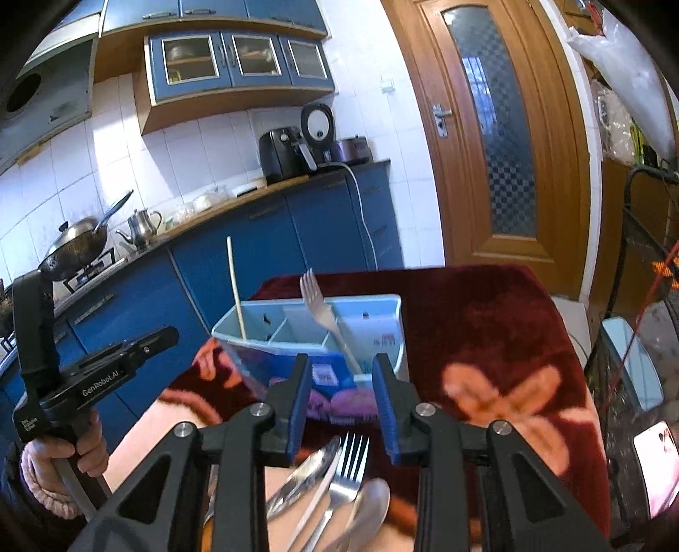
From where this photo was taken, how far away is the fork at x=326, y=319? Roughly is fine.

around 23 centimetres

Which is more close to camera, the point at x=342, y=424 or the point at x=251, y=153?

the point at x=342, y=424

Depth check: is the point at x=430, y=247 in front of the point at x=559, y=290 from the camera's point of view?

nope

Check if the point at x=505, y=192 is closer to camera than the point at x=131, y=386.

nope

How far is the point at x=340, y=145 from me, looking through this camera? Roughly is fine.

around 123 centimetres

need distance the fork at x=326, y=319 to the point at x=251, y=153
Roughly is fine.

around 140 centimetres

